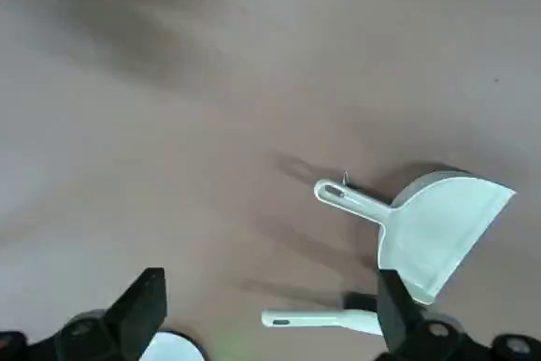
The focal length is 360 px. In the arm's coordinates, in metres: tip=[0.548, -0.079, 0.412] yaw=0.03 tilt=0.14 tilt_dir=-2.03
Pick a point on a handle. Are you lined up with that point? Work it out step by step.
Handle: at (346, 198)
Going straight down, the gripper lands at: (310, 122)
Offset right in the picture ≈ 0.055 m
Offset up in the picture ≈ -0.105 m
Picture right, in the arm's axes = (cos(yaw), sin(yaw)) = (cos(0.03), sin(0.03)) = (1.000, 0.030)
Picture up, in the arm's axes = (-sin(yaw), cos(yaw)) = (-0.030, 1.000)
Move = offset right · picture right + offset up · picture up = 0.055 · (1.000, 0.030) + (-0.105) · (-0.030, 1.000) = (0.058, -0.103) m
Target = tip + move = (0.548, -0.079) + (0.058, -0.103) = (0.606, -0.182) m
Length of the move = √(0.058² + (-0.103)²) = 0.118 m
Lined up (within 0.02 m)? 0.118 ≥ 0.02, so no
